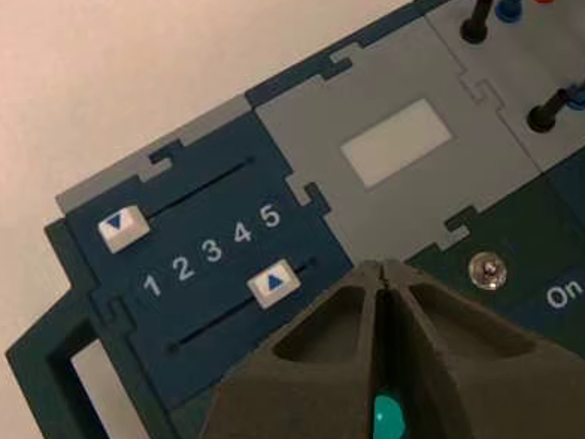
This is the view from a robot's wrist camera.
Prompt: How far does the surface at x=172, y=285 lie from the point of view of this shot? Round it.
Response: about 29 cm

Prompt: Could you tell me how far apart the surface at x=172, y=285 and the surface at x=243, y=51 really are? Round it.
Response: about 19 cm

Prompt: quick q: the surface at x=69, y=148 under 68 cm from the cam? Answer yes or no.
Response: yes

